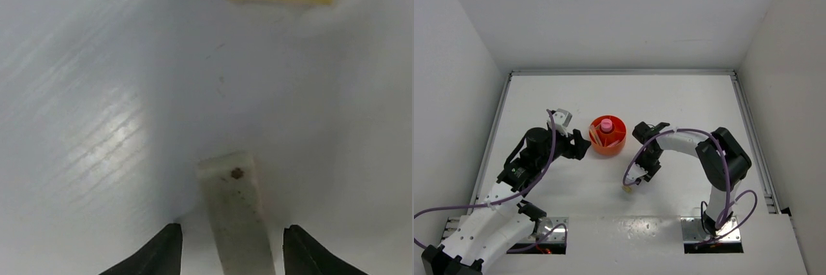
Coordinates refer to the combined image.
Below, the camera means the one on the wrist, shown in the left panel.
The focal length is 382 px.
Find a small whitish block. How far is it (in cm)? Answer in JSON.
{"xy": [235, 221], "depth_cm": 13.9}
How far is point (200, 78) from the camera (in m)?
0.125
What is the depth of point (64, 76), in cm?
12.2
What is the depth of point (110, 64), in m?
0.121
